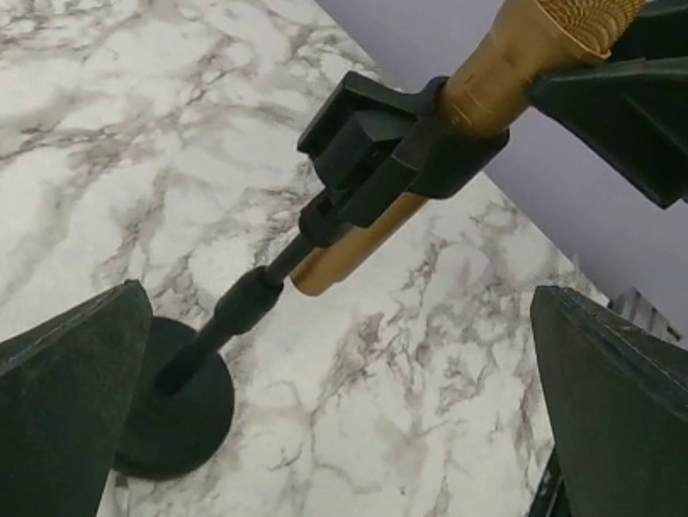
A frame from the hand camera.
farther from viewpoint pixel (484, 233) vs pixel (541, 494): pixel (484, 233)
pixel (423, 264) depth beyond pixel (413, 504): 14.9 centimeters
pixel (111, 374) distance from viewpoint: 13.1 centimeters
pixel (294, 376) depth: 52.4 centimeters
